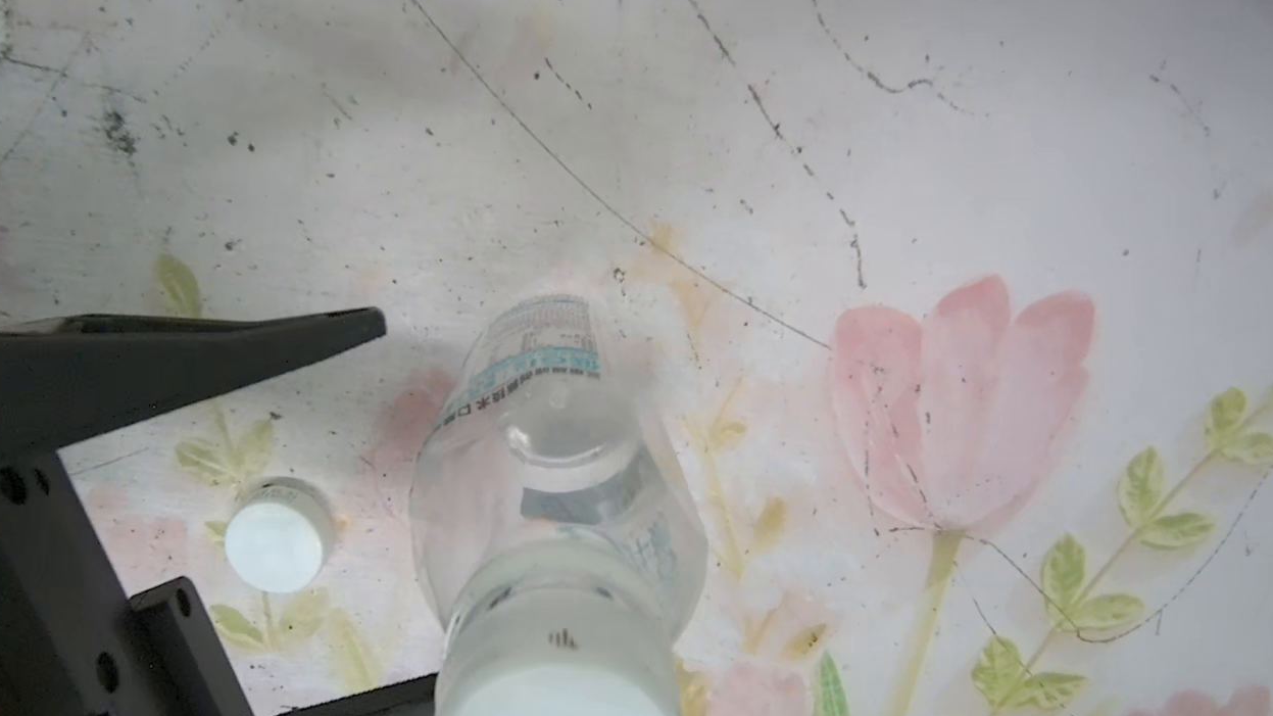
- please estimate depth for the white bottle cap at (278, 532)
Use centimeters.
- The depth is 27.2 cm.
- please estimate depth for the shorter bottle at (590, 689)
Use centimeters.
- The depth is 10.2 cm.
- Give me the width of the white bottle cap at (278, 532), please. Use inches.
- Probably around 1.5 in.
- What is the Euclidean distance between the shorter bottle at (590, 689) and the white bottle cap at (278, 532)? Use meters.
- Roughly 0.207 m.
